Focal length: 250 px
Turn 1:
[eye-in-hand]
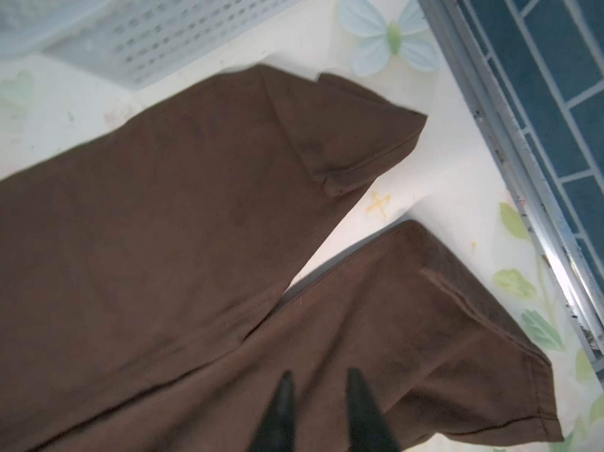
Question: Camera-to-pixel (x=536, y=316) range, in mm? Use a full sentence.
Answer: From the viewpoint of this photo, pixel (x=536, y=316) is 224 mm away.

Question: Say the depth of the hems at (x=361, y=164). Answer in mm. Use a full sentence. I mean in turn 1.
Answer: Along the camera's viewing axis, the hems at (x=361, y=164) are 240 mm out.

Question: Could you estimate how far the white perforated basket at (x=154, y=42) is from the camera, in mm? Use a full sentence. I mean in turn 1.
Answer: Relative to the camera, the white perforated basket at (x=154, y=42) sits at a depth of 208 mm.

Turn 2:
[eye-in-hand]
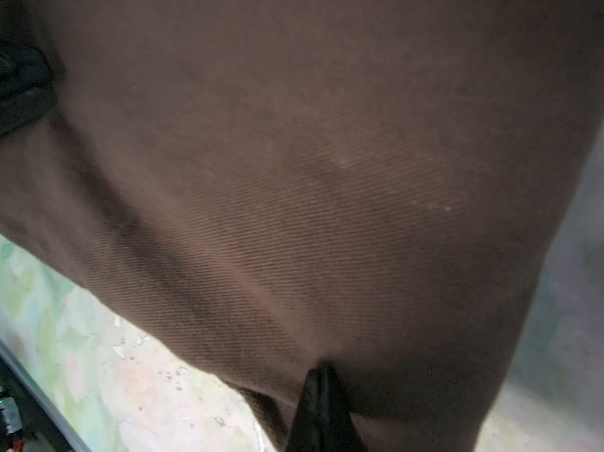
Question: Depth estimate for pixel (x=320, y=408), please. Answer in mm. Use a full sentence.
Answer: Pixel (x=320, y=408) lies at roughly 71 mm from the camera.

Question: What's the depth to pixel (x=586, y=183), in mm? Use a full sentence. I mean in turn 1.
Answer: The picture puts pixel (x=586, y=183) at a depth of 240 mm.

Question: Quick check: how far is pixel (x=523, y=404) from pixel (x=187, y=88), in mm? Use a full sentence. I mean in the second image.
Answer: Between pixel (x=523, y=404) and pixel (x=187, y=88), the distance is 177 mm.

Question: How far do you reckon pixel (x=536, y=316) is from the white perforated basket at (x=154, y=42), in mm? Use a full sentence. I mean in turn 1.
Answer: In the real scene, pixel (x=536, y=316) and the white perforated basket at (x=154, y=42) are separated by 395 mm, point to point.

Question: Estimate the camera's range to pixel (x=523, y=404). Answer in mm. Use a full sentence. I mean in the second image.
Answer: Pixel (x=523, y=404) sits 90 mm from the camera.

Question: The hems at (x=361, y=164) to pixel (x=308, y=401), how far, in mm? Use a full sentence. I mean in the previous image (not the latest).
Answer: Measured in 3D, the distance from the hems at (x=361, y=164) to pixel (x=308, y=401) is 209 mm.

